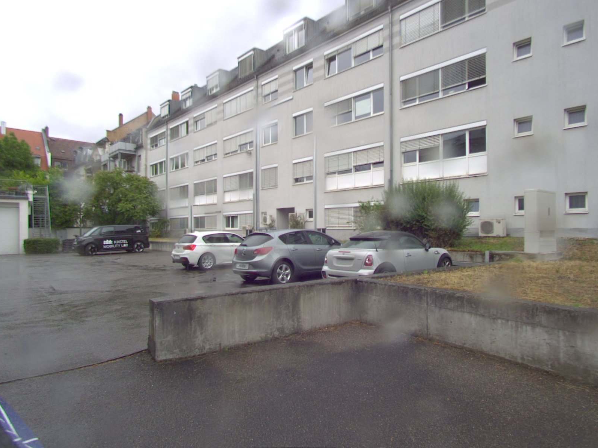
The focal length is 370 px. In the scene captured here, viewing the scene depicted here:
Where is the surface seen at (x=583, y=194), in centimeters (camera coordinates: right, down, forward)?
(1032, -106, 1365)

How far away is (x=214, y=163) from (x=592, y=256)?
2775 centimetres

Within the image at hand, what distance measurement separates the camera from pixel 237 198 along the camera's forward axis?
29851mm

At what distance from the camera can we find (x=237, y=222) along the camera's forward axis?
3030 centimetres

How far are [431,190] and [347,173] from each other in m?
13.8

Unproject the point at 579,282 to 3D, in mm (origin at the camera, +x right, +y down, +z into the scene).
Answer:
(3861, 783, 5177)

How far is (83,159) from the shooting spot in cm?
5540

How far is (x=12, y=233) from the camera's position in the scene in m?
26.7

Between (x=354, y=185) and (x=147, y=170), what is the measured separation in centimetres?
3046

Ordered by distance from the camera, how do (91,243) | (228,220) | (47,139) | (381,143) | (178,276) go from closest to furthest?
(178,276) < (381,143) < (91,243) < (228,220) < (47,139)

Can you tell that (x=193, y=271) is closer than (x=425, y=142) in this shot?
Yes

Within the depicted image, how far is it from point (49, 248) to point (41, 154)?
162ft

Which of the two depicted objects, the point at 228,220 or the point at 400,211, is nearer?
the point at 400,211

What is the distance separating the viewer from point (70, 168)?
65.9 m

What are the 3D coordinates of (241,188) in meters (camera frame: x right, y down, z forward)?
(-4.60, -2.75, 29.65)

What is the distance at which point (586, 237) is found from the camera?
13.4 meters

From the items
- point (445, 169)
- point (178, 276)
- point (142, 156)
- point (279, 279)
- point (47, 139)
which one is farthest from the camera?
point (47, 139)

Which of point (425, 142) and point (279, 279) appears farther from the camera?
point (425, 142)

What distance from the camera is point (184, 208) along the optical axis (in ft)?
119

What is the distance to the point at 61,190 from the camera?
1470 inches

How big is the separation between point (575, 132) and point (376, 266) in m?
11.1

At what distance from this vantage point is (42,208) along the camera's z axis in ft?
118

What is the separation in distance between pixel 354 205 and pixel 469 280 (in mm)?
15516
